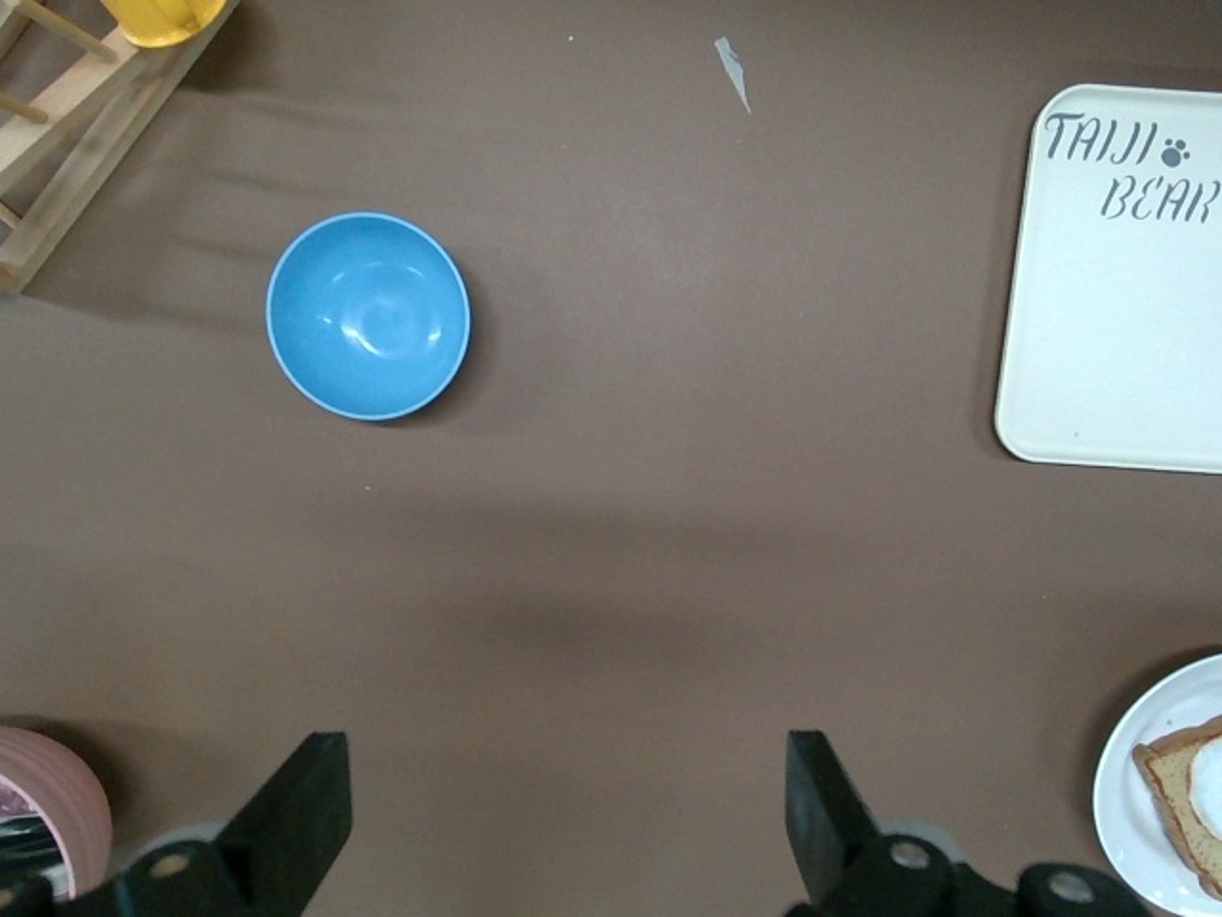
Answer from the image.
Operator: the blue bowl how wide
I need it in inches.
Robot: 5.2
